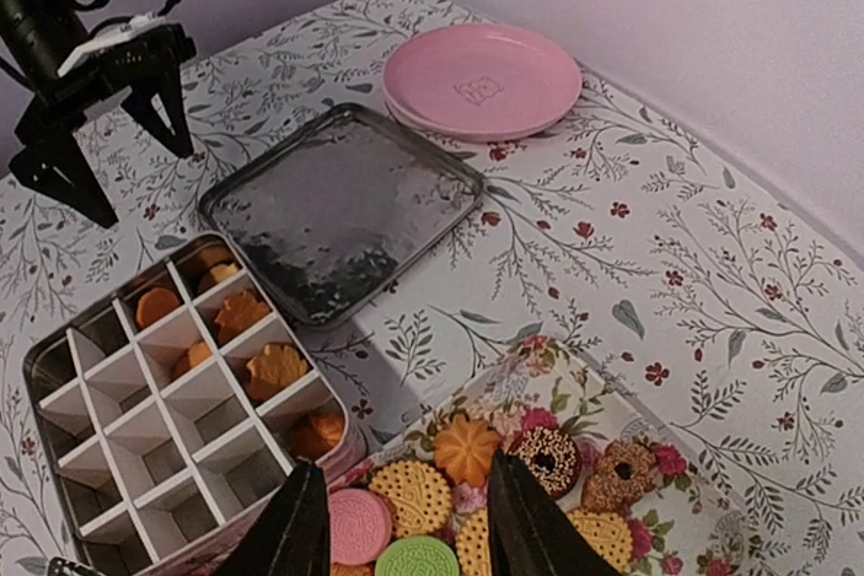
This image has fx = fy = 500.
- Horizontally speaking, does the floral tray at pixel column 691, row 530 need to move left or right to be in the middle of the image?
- left
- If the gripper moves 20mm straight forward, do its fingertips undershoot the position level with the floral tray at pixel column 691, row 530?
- yes
